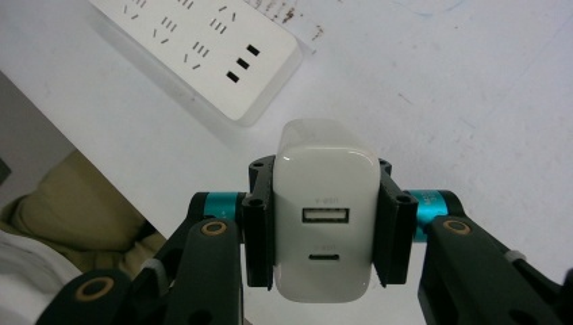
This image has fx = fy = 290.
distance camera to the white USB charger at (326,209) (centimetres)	8.5
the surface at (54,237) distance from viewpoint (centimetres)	44.0
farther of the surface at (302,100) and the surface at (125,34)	surface at (125,34)
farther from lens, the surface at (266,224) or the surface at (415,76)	surface at (415,76)
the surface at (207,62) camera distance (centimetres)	25.5
